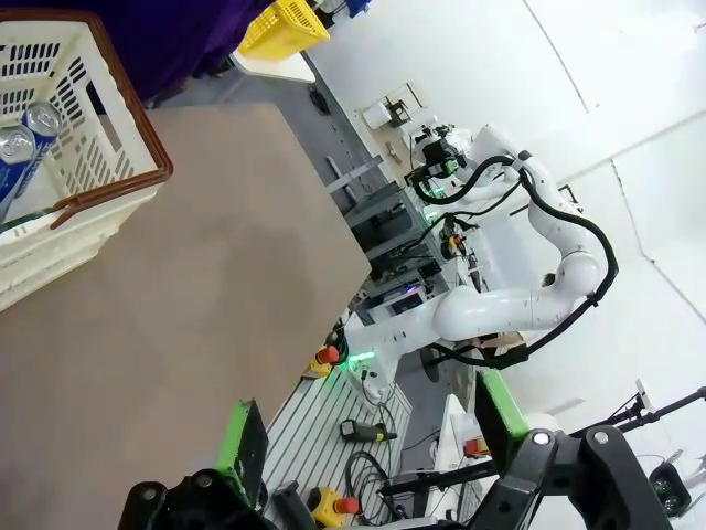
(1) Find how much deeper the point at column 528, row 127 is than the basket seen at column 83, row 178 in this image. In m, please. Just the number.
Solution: 2.81
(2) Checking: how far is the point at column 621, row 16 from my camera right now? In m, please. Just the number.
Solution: 2.45
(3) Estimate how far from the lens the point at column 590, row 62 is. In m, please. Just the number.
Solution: 2.76
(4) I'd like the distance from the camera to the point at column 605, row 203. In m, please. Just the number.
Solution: 3.26
